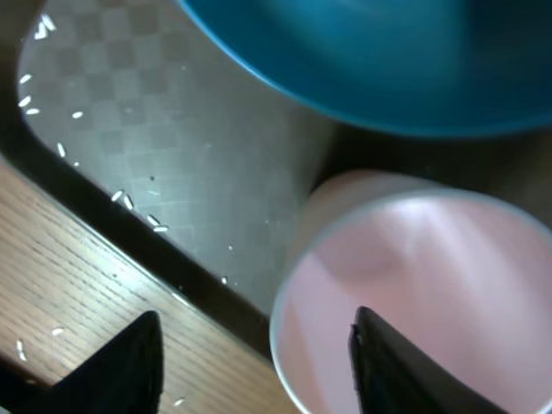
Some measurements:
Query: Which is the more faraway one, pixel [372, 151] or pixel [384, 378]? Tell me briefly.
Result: Between pixel [372, 151] and pixel [384, 378], the object deeper in the scene is pixel [372, 151].
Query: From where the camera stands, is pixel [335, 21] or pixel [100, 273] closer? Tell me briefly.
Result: Looking at pixel [335, 21] and pixel [100, 273], what sits nearer the lens is pixel [335, 21].
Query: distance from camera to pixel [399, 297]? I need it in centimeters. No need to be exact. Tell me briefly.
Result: Along the camera's viewing axis, pixel [399, 297] is 17 cm out.
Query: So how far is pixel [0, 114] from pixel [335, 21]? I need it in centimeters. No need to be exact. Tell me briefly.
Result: The direct distance between pixel [0, 114] and pixel [335, 21] works out to 15 cm.
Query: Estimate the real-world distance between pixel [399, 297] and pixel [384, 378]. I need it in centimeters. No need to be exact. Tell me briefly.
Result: A straight line from pixel [399, 297] to pixel [384, 378] would be 10 cm long.
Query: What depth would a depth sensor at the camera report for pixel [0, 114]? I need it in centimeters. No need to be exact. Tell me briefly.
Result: In camera coordinates, pixel [0, 114] has a depth of 16 cm.
